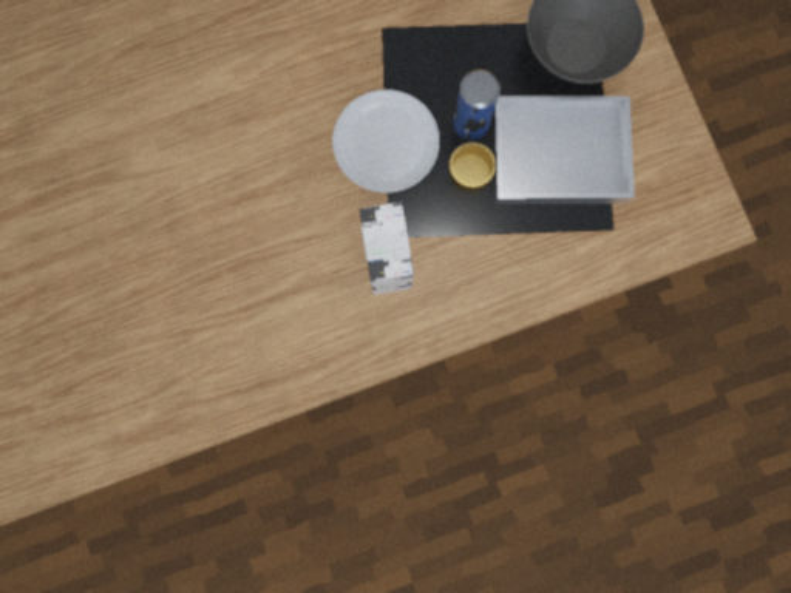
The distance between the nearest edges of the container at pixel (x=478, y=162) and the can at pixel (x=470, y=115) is 17 mm.
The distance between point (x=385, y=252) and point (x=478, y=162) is 241 mm.
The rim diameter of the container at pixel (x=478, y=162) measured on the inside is 59 mm.
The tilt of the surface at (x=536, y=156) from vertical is 90 deg.
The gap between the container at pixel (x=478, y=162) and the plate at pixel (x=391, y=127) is 22 mm.
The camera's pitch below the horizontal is 82 deg.
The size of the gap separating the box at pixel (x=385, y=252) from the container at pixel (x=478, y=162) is 95 mm.
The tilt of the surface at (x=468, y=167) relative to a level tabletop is 0 deg.
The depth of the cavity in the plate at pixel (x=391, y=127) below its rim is 10 mm.
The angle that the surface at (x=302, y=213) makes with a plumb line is 90 deg.
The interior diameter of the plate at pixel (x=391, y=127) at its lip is 152 mm.
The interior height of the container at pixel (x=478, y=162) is 38 mm.
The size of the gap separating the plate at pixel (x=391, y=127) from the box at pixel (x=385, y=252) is 46 mm.
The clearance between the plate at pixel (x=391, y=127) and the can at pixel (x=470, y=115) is 25 mm.
